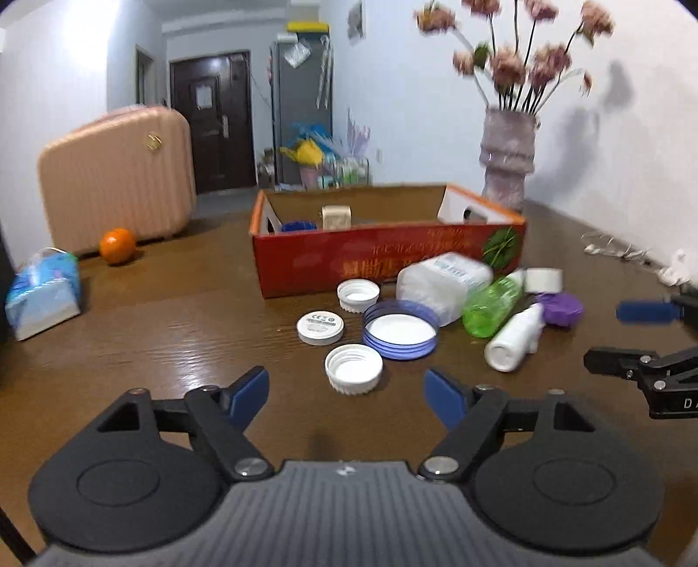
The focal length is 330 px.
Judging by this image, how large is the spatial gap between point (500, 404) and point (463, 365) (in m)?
0.164

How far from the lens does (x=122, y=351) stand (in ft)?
0.823

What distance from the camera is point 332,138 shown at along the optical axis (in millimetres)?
2792

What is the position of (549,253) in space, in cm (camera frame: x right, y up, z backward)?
(32.5, 6.1, -44.9)

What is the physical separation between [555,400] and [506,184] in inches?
26.80

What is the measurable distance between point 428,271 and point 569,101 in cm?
72.7

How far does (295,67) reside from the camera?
242.1 centimetres

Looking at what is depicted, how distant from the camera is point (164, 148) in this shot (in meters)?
0.430

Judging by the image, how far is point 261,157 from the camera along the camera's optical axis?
4.258 m

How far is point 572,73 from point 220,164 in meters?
4.510

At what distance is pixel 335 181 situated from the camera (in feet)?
6.864

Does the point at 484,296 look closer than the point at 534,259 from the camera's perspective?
Yes

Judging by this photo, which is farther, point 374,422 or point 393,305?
point 393,305

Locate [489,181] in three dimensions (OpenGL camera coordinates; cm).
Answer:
(32.5, 25.1, -66.4)

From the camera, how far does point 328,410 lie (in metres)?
0.207

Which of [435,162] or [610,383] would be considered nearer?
[610,383]

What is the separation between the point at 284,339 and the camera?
0.904ft

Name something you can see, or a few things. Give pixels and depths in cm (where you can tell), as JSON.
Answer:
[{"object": "red cardboard box", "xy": [388, 257], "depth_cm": 33.5}, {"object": "blue tissue pack", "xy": [42, 292]}, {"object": "blue cap", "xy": [298, 226]}, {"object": "brown table", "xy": [175, 332], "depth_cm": 28.0}, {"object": "purple cap", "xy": [561, 309], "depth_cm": 26.8}, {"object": "pink suitcase", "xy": [116, 179], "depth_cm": 41.9}]
